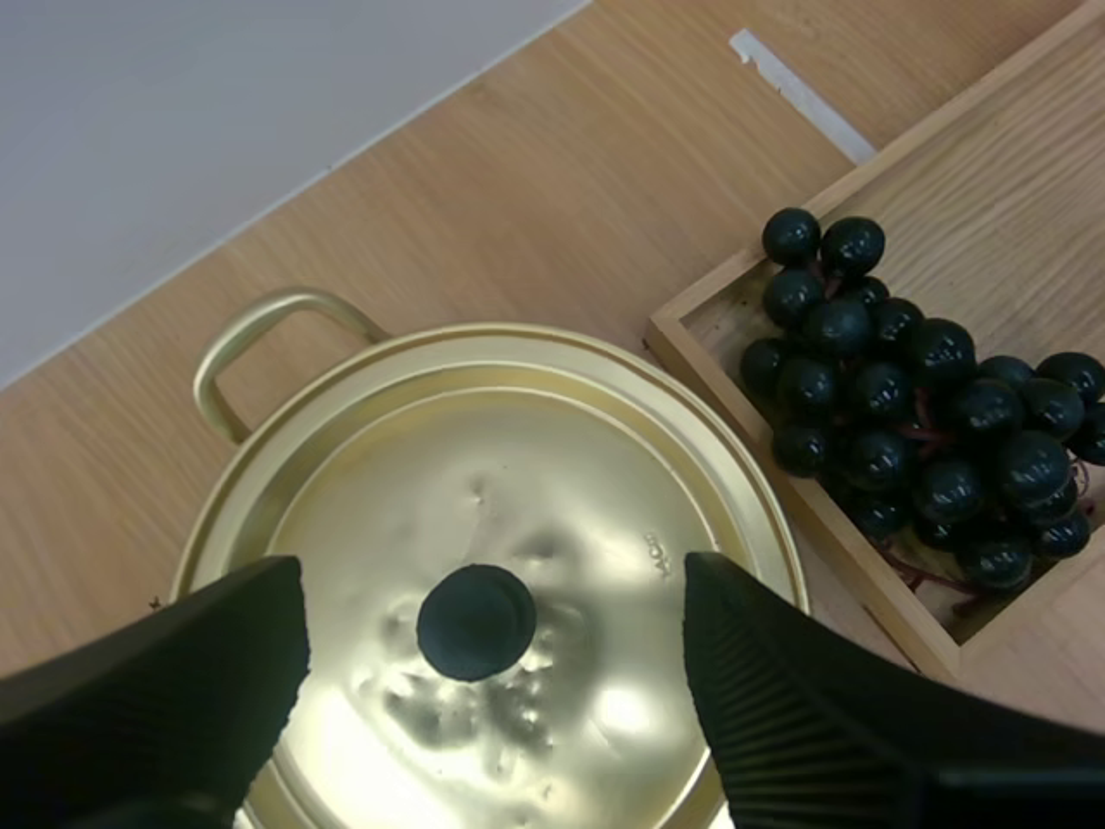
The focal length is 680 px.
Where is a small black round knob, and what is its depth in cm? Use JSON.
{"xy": [477, 620], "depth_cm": 15.3}
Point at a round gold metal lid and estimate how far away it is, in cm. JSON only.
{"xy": [536, 453], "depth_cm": 19.2}
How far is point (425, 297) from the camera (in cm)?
28.2
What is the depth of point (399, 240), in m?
0.289
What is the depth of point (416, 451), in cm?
19.5
